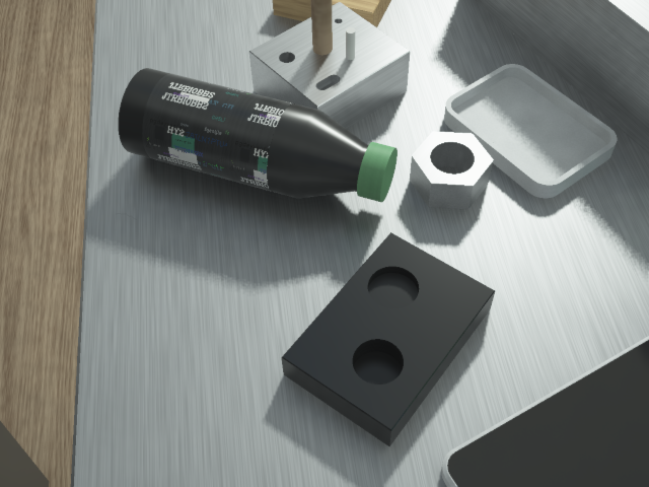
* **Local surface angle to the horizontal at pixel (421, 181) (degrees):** 90
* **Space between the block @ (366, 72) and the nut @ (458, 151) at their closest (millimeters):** 49
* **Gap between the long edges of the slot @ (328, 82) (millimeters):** 8
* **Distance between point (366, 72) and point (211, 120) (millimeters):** 100
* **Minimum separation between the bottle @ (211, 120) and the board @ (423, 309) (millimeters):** 20
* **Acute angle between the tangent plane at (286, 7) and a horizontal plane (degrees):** 90
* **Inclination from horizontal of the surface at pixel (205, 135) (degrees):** 50
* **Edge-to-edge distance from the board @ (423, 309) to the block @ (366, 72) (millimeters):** 87
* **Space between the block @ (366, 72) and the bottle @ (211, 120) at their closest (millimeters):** 5
